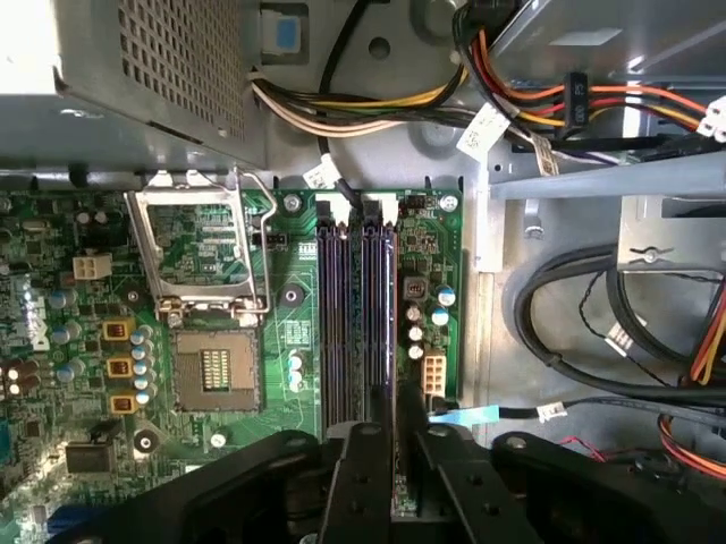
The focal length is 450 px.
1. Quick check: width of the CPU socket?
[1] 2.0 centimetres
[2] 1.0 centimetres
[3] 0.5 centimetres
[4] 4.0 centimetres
[4]
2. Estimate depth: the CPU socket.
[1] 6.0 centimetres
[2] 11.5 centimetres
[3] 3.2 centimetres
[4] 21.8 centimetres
[4]
